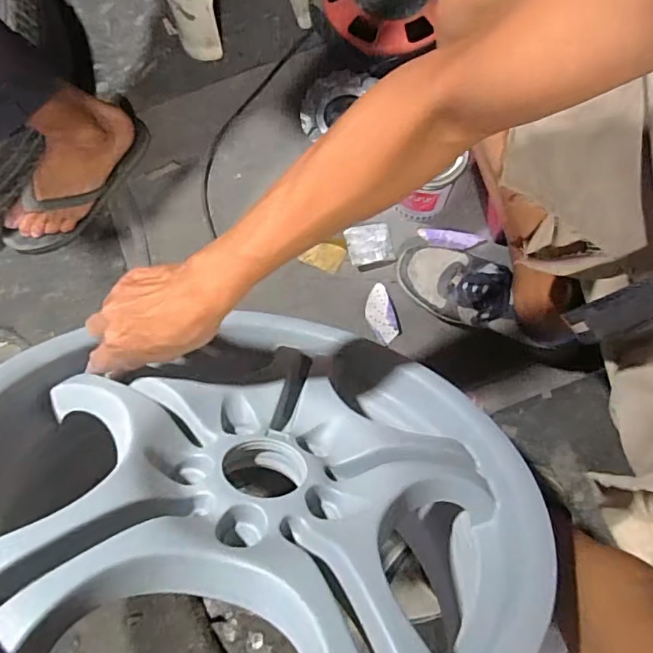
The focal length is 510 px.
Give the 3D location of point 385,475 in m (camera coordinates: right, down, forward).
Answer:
(0.050, 0.123, 0.434)

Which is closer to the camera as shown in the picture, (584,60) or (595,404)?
(584,60)

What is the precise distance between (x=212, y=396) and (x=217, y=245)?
159 millimetres

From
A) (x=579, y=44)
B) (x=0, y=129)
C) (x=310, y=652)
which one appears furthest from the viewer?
(x=0, y=129)

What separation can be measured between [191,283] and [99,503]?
0.547 feet

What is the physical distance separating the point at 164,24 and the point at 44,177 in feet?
1.056

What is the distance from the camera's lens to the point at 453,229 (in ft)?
2.436

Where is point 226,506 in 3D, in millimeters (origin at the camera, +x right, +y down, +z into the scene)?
(-74, 134, 404)

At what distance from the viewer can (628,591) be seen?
0.349 m

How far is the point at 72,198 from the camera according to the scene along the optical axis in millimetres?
765

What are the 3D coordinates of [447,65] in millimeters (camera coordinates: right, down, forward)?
(77, -168, 313)

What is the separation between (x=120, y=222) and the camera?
0.799 metres

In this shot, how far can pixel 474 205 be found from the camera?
74.9 cm

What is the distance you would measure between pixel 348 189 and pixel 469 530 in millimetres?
319

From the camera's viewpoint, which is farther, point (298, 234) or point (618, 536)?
point (618, 536)

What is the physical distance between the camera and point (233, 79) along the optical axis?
31.51 inches

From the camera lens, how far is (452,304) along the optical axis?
0.689 m

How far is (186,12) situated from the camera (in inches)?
29.08

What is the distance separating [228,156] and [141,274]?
0.400m

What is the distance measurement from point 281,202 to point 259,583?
25.3cm

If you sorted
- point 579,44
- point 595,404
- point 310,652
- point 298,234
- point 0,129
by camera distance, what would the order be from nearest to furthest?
point 579,44 → point 310,652 → point 298,234 → point 0,129 → point 595,404

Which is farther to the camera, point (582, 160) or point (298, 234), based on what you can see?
point (582, 160)

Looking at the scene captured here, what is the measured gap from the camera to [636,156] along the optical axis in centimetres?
40.9
